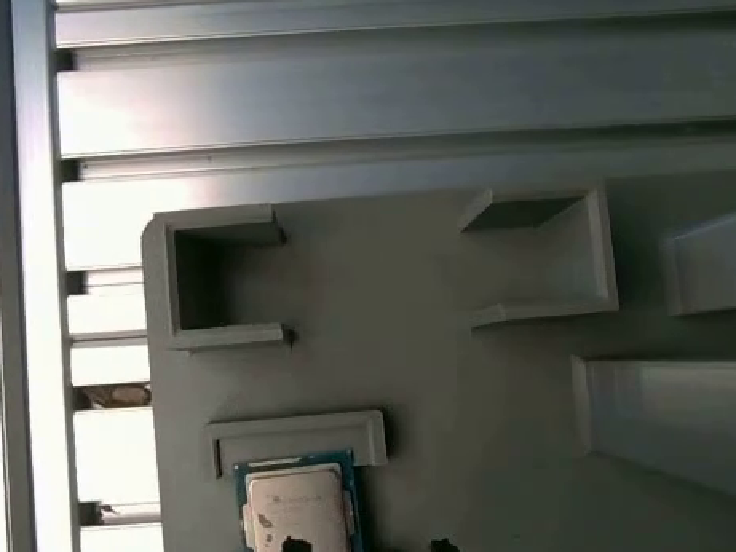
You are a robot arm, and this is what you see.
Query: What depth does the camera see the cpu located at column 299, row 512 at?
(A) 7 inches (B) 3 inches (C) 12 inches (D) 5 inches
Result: (A)
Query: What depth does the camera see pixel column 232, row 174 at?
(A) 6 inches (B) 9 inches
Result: (B)
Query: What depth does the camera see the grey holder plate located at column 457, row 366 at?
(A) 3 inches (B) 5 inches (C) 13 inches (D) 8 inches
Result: (D)
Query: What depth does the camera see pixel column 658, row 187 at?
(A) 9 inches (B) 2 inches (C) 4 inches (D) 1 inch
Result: (A)
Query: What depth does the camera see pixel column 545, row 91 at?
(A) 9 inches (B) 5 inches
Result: (A)
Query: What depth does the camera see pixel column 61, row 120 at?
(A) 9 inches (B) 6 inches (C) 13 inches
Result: (A)
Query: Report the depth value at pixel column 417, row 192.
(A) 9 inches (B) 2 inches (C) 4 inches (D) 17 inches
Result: (A)
